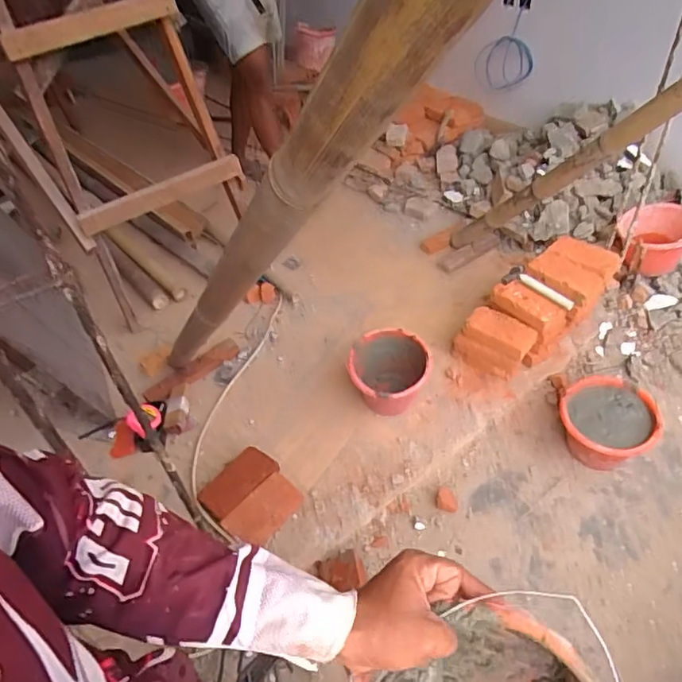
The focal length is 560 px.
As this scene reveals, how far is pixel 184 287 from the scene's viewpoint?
7.876ft

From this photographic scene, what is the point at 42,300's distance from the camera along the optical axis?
177.4cm

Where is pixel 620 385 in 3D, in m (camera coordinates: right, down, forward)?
(0.792, 0.125, 1.583)

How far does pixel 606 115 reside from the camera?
233.0cm

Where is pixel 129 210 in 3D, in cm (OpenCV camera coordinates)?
(-69.5, -42.9, 182.9)

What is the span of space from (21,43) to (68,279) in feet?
4.121

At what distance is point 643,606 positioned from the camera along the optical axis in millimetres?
1314

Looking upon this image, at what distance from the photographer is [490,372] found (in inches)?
70.30

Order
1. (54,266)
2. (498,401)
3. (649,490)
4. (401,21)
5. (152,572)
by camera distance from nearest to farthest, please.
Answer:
(401,21), (152,572), (54,266), (649,490), (498,401)

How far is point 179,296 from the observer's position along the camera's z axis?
237.1 centimetres

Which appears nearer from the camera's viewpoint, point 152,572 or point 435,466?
point 152,572

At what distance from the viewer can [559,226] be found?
2.187 metres

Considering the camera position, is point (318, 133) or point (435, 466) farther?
point (435, 466)

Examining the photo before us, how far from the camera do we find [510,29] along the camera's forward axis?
2.510 meters

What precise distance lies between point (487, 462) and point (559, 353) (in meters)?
0.452

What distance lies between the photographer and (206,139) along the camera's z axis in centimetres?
217.1

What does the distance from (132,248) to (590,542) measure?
2095 millimetres

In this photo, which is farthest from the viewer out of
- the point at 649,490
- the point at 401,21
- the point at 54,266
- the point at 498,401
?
the point at 498,401

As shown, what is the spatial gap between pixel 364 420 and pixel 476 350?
0.415 meters

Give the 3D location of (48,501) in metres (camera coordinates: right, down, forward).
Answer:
(-0.185, 0.101, 0.352)

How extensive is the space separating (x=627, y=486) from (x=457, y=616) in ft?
4.354

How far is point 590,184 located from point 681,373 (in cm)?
82.8

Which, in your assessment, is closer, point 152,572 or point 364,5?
point 364,5
